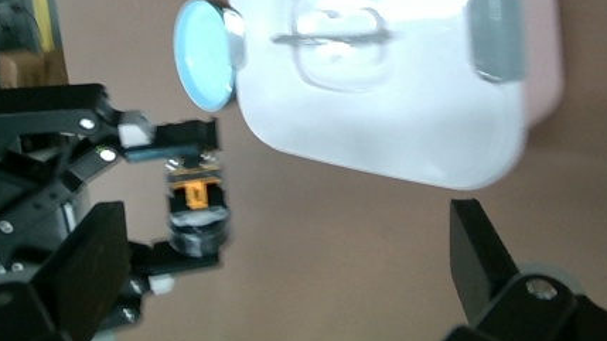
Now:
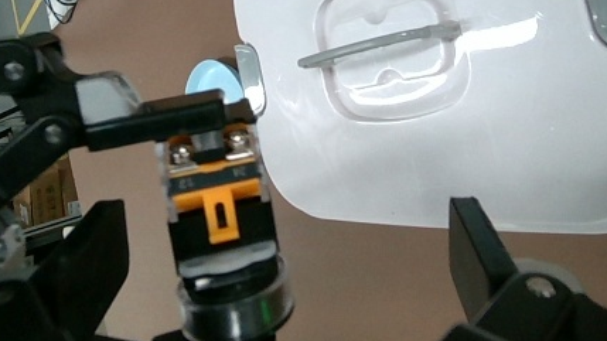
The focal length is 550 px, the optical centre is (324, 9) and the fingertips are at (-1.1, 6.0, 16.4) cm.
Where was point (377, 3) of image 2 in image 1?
[335, 4]
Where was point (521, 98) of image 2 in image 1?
[422, 94]
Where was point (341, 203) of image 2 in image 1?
[293, 141]
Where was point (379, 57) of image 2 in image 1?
[333, 44]
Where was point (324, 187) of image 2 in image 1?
[283, 128]
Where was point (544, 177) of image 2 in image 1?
[429, 148]
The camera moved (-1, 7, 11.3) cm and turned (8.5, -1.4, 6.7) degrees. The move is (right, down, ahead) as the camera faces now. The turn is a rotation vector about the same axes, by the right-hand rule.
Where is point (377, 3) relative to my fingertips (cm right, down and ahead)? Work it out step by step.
In image 1: (335, 4)
Lens distortion: small
With the camera's turn undone = (335, 4) rotated by (-8.5, 1.4, -6.7) degrees = (353, 84)
Shift in y = 84 - 3 = 81 px
Pixels from centre = 84 - 9 = 75 px
Depth = (focal length · move down - pixels from centre · move ahead) / shift = (550 · 7 - 75 · 11.3) / 81 = (3850 - 847.5) / 81 = 3002.5 / 81 = 37.1 cm
Right of the camera = (x - centre x) · depth / focal length = (377 - 324) · 37.1 / 550 = 3.6 cm
Down from the camera = (y - centre y) · depth / focal length = (3 - 9) · 37.1 / 550 = -0.4 cm
Offset = (right, down, depth) - fingertips = (3.6, -0.4, 37.1) - (-1.1, 6.0, 16.4) = (4.7, -6.4, 20.7) cm
Between the fingers? no
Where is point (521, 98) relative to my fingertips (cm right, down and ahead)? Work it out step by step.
In image 1: (422, 94)
Lens distortion: small
With the camera's turn undone = (422, 94) rotated by (-8.5, 1.4, -6.7) degrees = (454, 167)
Shift in y = 167 - 98 = 69 px
Pixels from centre = 167 - 9 = 158 px
Depth = (focal length · move down - pixels from centre · move ahead) / shift = (550 · 7 - 158 · 11.3) / 69 = (3850 - 1785.4) / 69 = 2064.6 / 69 = 29.9 cm
Right of the camera = (x - centre x) · depth / focal length = (521 - 324) · 29.9 / 550 = 10.7 cm
Down from the camera = (y - centre y) · depth / focal length = (98 - 9) · 29.9 / 550 = 4.8 cm
Offset = (right, down, depth) - fingertips = (10.7, 4.8, 29.9) - (-1.1, 6.0, 16.4) = (11.8, -1.2, 13.5) cm
Between the fingers? no
